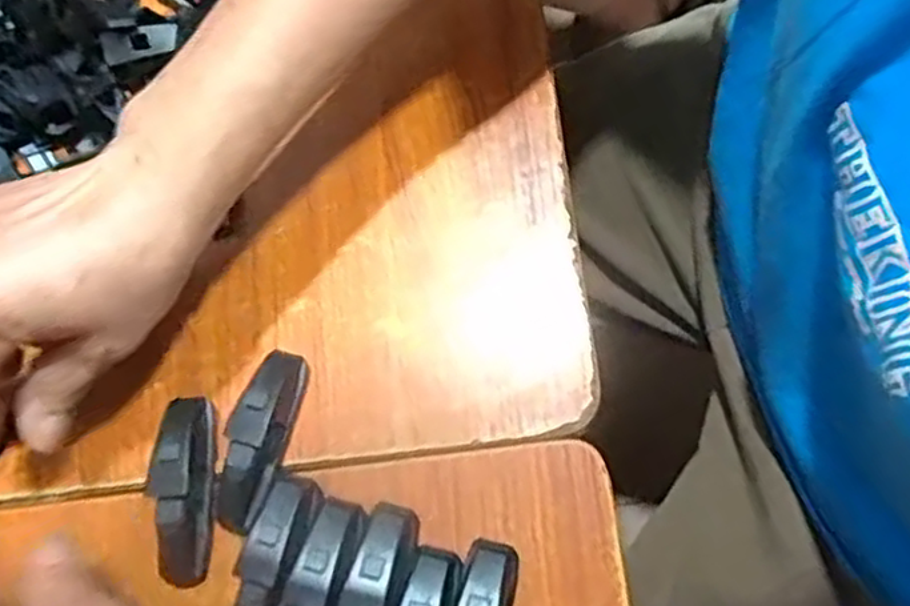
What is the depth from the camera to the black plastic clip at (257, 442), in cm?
35.6
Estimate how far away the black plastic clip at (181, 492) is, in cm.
35.4
